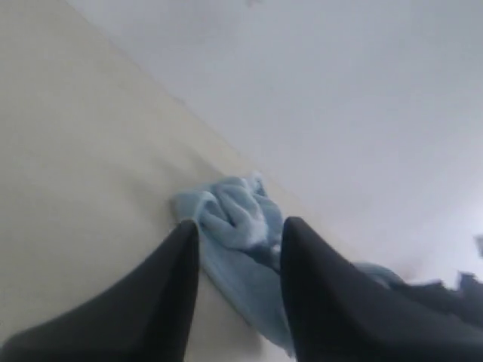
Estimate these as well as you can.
Can you tell me the distance from the gripper's fingers to the towel at pixel [242, 226]? I need it in millimetres.
approximately 424 mm
